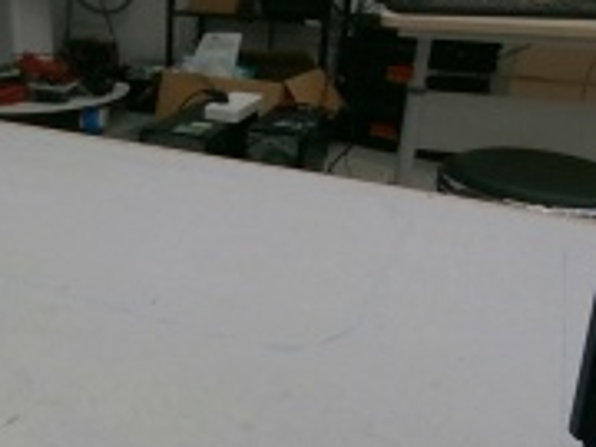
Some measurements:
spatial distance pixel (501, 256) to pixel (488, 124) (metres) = 1.61
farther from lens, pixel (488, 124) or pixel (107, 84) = pixel (107, 84)
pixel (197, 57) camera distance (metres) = 2.83
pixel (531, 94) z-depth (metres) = 2.39
